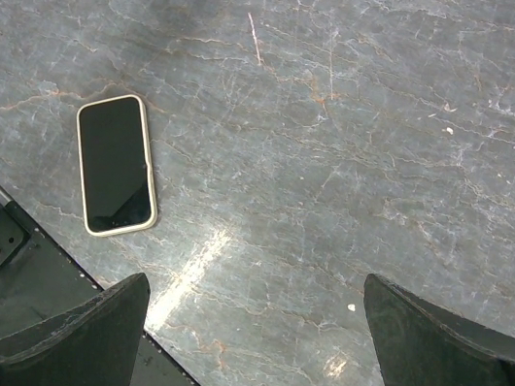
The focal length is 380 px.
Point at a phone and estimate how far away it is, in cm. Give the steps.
Pixel: (112, 127)
Opposite edges: (80, 169), (150, 161)
Span in pixels = √((150 − 80)² + (169 − 161)²) = 70 px
True span ≈ 7.7 cm
Depth = focal length × true span / span in pixels = 380 × 7.7 / 70 = 41.8 cm
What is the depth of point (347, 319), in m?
0.357
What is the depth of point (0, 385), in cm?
6.5
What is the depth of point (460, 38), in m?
0.396
